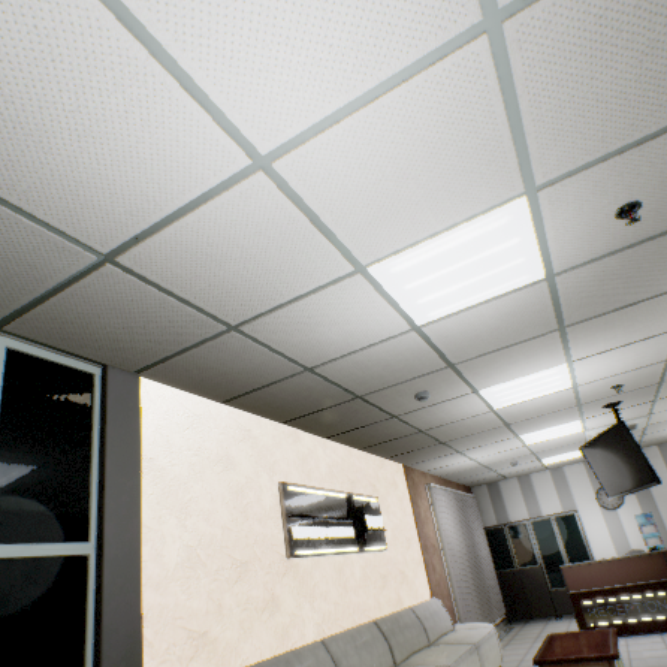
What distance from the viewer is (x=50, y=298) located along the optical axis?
2.72m

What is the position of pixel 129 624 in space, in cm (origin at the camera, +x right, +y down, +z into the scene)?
(-128, 183, 281)

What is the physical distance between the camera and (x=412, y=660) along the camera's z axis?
16.7 feet

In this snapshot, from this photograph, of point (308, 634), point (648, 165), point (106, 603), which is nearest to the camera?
point (648, 165)

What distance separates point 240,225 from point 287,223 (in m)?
0.24

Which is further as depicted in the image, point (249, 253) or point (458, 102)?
point (249, 253)

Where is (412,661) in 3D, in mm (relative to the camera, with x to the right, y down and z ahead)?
(878, 3695, 5017)

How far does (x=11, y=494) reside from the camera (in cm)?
264

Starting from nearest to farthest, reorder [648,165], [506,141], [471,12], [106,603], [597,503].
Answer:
[471,12], [506,141], [648,165], [106,603], [597,503]

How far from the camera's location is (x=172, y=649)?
119 inches

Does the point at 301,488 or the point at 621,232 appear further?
the point at 301,488

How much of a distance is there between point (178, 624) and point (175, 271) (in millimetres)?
2424

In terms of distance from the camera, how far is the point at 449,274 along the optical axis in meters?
3.17

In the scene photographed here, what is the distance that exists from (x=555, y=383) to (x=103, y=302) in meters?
4.87

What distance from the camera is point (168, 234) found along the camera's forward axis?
2.43m

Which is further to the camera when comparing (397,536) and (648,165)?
(397,536)

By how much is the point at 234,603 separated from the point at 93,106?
3.53 m

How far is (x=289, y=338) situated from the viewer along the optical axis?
358 centimetres

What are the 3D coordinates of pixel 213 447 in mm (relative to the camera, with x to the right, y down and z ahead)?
(-1075, 1037, 4168)

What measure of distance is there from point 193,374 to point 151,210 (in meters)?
1.83

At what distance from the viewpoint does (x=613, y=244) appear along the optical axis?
318 centimetres

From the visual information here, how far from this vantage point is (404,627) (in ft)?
18.4

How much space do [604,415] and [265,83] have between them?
24.5 ft
